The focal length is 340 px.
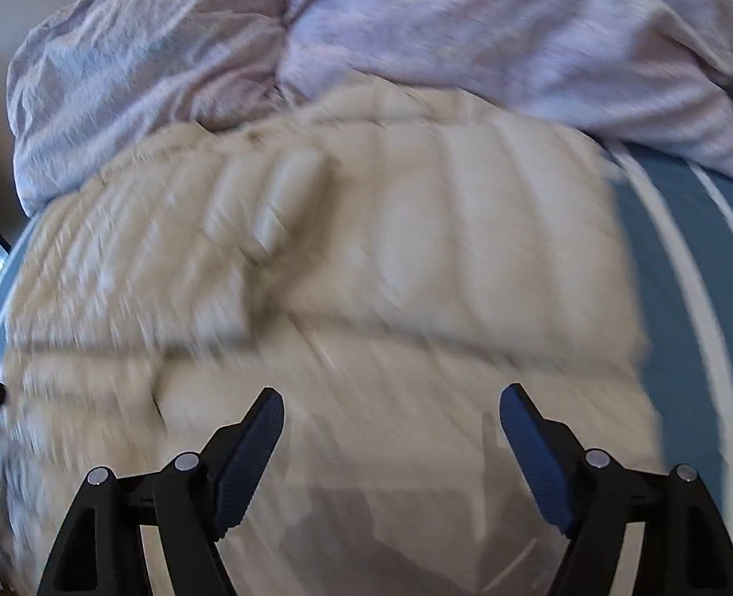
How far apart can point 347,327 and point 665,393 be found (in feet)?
0.660

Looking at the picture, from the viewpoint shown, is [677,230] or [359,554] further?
[677,230]

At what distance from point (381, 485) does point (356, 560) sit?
0.037 m

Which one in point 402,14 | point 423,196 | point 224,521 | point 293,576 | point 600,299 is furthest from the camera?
point 402,14

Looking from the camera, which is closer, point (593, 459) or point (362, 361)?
point (593, 459)

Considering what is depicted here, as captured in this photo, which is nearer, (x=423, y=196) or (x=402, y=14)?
(x=423, y=196)

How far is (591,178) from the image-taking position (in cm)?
17.7

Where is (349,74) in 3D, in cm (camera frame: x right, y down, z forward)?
(-2.1, -22.2, 28.9)

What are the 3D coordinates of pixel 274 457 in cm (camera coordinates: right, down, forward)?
(-4.3, 7.2, 14.1)

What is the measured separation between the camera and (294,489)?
132 millimetres

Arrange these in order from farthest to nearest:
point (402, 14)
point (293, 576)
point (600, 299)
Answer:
point (402, 14) > point (600, 299) > point (293, 576)

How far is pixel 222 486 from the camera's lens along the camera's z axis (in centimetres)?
6.8

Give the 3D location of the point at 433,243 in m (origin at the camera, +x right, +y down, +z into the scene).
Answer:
(0.035, -0.029, 0.177)

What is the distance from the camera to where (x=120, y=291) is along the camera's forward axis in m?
0.189

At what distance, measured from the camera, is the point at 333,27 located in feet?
0.882

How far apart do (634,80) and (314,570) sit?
0.442 metres

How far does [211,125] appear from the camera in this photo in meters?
0.342

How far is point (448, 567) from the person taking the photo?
0.104 metres

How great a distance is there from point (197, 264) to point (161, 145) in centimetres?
22.9

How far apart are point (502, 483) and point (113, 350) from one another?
241 mm

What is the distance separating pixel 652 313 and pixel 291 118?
0.351 meters

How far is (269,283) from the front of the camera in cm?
18.1

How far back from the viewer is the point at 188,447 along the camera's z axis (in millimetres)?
149
